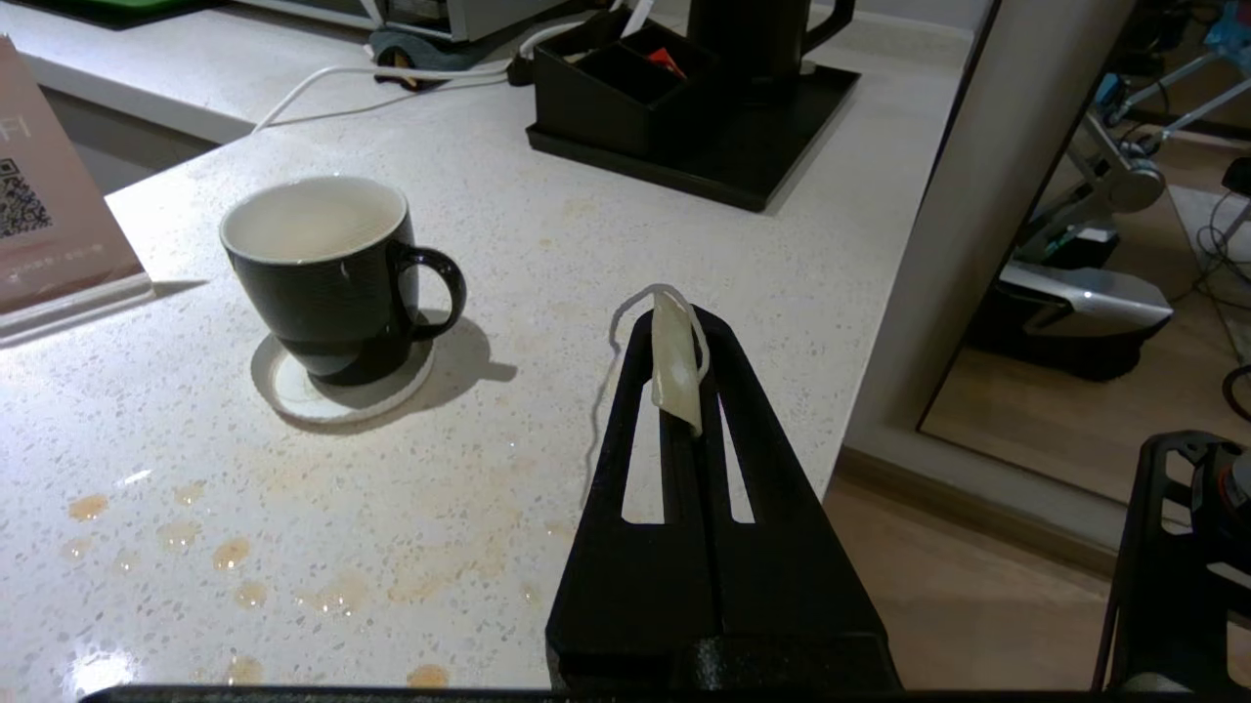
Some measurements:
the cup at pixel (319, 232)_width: 9.2 centimetres
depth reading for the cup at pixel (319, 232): 33.4 centimetres
